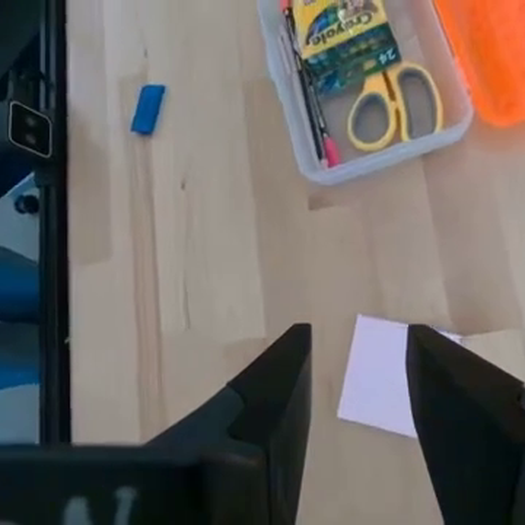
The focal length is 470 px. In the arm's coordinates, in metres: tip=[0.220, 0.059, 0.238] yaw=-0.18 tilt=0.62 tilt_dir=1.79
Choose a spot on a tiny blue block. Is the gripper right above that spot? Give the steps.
Tiny blue block: pixel (150, 94)
Going straight down, the gripper lands at: (421, 355)
Offset right in the image ≈ -0.234 m
Offset up in the image ≈ 0.240 m
Image right, in the arm's axes = (cos(yaw), sin(yaw)) = (cos(-0.18), sin(-0.18)) = (0.984, -0.179)
Image up, in the arm's axes = (-sin(yaw), cos(yaw)) = (0.179, 0.984)
Move = offset right × image right + offset up × image up = -0.234 × (0.984, -0.179) + 0.240 × (0.179, 0.984) = (-0.187, 0.278) m
Target = tip + move = (0.220, 0.059) + (-0.187, 0.278) = (0.033, 0.337) m
Distance to move = √((-0.187)² + 0.278²) = 0.335 m
Lined up (within 0.02 m)? 0.335 ≥ 0.02, so no
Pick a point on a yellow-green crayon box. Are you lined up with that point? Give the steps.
Yellow-green crayon box: pixel (349, 48)
Going straight down, the gripper lands at: (421, 355)
Offset right in the image ≈ -0.040 m
Offset up in the image ≈ 0.233 m
Image right, in the arm's axes = (cos(yaw), sin(yaw)) = (cos(-0.18), sin(-0.18)) = (0.984, -0.179)
Image up, in the arm's axes = (-sin(yaw), cos(yaw)) = (0.179, 0.984)
Move = offset right × image right + offset up × image up = -0.040 × (0.984, -0.179) + 0.233 × (0.179, 0.984) = (0.002, 0.236) m
Target = tip + move = (0.220, 0.059) + (0.002, 0.236) = (0.222, 0.295) m
Distance to move = √(0.002² + 0.236²) = 0.236 m
Lined up (within 0.02 m)? 0.236 ≥ 0.02, so no
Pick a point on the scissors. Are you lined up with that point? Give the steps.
Scissors: pixel (381, 92)
Going straight down, the gripper lands at: (421, 355)
Offset right in the image ≈ -0.020 m
Offset up in the image ≈ 0.204 m
Image right, in the arm's axes = (cos(yaw), sin(yaw)) = (cos(-0.18), sin(-0.18)) = (0.984, -0.179)
Image up, in the arm's axes = (-sin(yaw), cos(yaw)) = (0.179, 0.984)
Move = offset right × image right + offset up × image up = -0.020 × (0.984, -0.179) + 0.204 × (0.179, 0.984) = (0.017, 0.204) m
Target = tip + move = (0.220, 0.059) + (0.017, 0.204) = (0.237, 0.263) m
Distance to move = √(0.017² + 0.204²) = 0.205 m
Lined up (within 0.02 m)? 0.205 ≥ 0.02, so no
